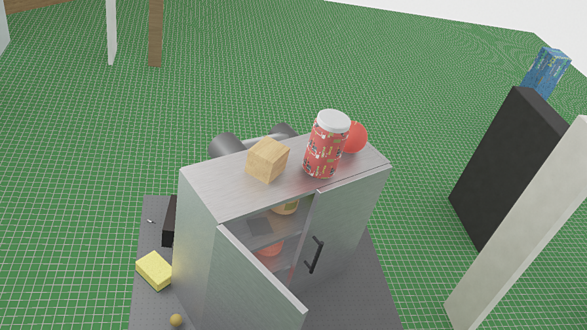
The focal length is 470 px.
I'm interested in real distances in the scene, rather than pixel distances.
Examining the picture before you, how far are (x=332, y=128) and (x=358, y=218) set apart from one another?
353 millimetres

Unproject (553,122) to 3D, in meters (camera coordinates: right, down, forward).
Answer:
(1.311, -0.213, 2.374)

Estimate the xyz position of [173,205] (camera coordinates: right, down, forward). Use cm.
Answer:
(-35.1, 12.0, 137.7)

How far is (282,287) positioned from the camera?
822 mm

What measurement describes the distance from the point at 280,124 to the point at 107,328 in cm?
122.5

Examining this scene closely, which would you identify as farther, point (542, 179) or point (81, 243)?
point (81, 243)

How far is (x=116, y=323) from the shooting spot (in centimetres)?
202.7

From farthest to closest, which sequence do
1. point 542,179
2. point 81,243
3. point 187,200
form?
point 81,243
point 542,179
point 187,200

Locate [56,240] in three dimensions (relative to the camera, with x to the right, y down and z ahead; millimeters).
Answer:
(-1145, 366, 2280)

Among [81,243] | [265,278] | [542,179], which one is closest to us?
[265,278]

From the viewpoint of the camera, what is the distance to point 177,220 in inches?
42.62

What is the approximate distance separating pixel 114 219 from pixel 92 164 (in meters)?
0.455

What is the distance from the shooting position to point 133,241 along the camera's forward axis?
2.369m

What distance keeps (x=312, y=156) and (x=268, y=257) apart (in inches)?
12.96

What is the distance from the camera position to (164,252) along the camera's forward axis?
1334 millimetres

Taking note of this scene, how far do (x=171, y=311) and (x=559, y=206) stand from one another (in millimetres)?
1446

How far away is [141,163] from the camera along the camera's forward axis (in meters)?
2.812

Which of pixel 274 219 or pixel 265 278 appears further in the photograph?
pixel 274 219

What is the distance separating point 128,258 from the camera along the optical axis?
2.286 meters

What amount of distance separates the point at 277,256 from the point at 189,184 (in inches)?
14.17

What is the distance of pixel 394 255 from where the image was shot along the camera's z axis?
2677 mm

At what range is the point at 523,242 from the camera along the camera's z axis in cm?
193.9
